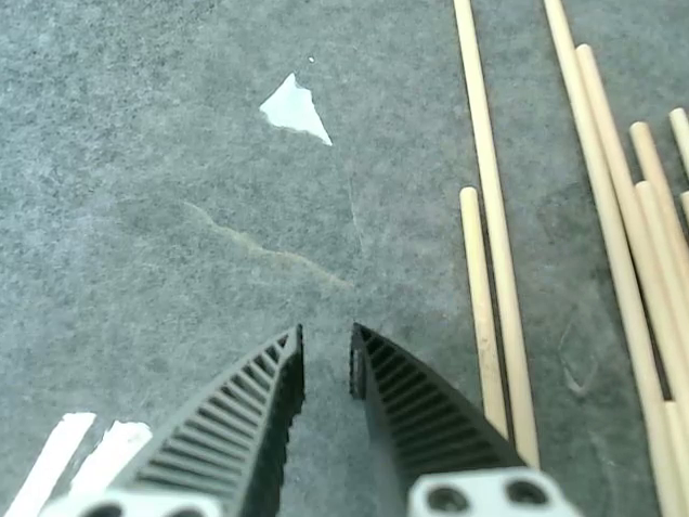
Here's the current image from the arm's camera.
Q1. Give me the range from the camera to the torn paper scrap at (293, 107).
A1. Its depth is about 0.179 m.

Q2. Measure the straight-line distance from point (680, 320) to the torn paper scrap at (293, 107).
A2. roughly 0.145 m

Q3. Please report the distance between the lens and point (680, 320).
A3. Estimated at 0.149 m.

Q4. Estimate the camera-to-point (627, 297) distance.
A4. About 0.152 m from the camera.

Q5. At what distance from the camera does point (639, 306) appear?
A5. I'd say 0.151 m.

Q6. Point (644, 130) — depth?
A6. I'd say 0.168 m.

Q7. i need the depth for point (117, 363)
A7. Approximately 0.156 m.

